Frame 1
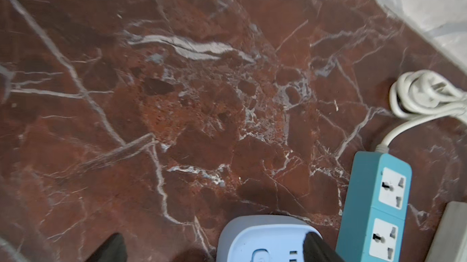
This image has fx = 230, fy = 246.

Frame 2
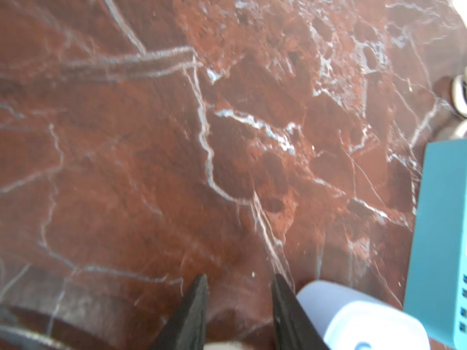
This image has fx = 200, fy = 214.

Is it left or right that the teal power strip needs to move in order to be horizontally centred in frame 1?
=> left
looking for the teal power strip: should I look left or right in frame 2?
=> right
